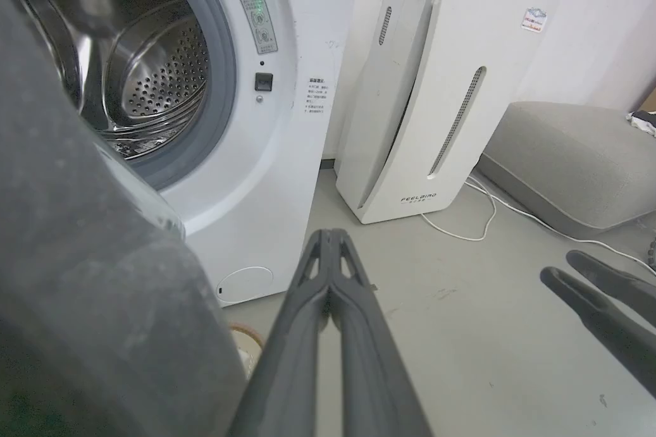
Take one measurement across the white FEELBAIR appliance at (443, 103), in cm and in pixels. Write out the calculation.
True span ≈ 40.1 cm
Endpoints: (363, 68), (495, 127)
Span in the image = √((495 - 363)² + (127 - 68)²) = 145 px
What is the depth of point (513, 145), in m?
1.183
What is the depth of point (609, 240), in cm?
112.3
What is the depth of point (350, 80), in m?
0.982
